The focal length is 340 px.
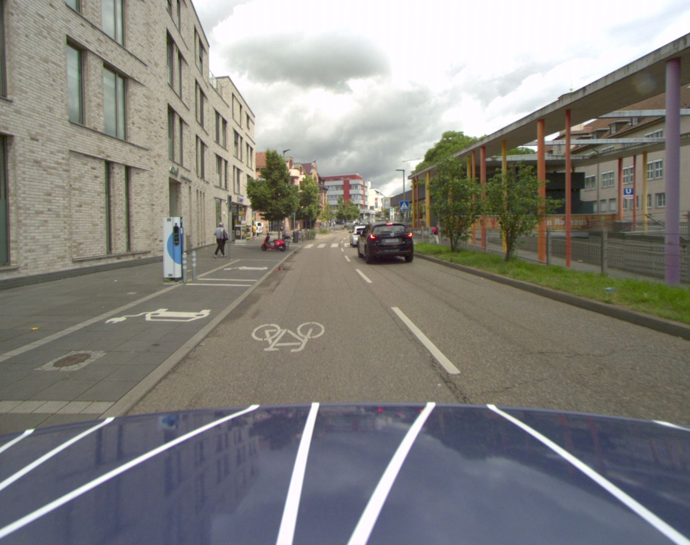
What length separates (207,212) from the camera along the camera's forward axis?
73.0 feet

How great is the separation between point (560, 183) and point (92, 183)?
33.1m

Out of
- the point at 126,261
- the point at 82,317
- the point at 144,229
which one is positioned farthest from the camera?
the point at 144,229

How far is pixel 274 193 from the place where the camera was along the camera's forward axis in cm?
2073

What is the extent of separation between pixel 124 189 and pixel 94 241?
2.45m

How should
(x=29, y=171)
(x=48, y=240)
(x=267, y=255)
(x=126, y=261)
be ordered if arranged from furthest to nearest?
1. (x=267, y=255)
2. (x=126, y=261)
3. (x=48, y=240)
4. (x=29, y=171)

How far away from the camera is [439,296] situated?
8.47 metres

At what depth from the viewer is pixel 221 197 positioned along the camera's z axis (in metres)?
25.8

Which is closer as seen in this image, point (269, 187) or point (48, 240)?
point (48, 240)

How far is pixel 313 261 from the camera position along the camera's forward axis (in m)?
16.1

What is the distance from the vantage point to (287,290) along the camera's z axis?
9.22 meters

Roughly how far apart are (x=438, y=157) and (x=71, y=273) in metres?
62.0

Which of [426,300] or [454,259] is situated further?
[454,259]

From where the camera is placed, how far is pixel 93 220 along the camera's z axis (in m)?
10.2

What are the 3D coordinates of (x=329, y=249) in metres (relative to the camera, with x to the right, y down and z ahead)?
(-1.24, -1.74, 25.14)

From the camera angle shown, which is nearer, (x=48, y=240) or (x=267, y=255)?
(x=48, y=240)

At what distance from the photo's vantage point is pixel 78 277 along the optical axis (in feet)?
31.8

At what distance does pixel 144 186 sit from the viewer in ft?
41.3

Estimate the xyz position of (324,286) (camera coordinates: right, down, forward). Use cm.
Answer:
(-62, 39, 1013)

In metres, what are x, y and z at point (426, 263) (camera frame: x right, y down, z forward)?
(3.27, -0.40, 14.39)

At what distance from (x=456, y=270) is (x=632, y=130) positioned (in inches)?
1805

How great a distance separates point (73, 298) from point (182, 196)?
10.2 meters

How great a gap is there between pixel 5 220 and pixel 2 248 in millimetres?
675
